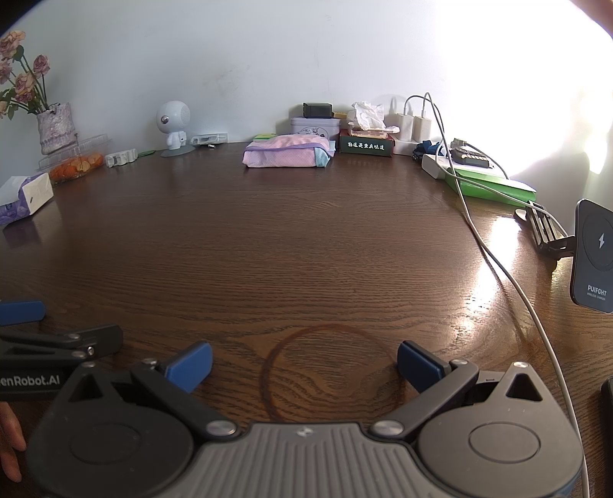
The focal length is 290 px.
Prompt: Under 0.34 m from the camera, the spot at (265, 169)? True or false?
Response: false

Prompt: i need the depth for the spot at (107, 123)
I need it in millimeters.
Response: 613 mm

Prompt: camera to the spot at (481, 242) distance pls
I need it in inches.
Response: 10.1 in

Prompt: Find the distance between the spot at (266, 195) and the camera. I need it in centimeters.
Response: 34.3 cm

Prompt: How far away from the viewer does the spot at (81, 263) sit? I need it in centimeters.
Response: 23.2 cm

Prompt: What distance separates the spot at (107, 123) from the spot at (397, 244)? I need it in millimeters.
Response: 895 mm

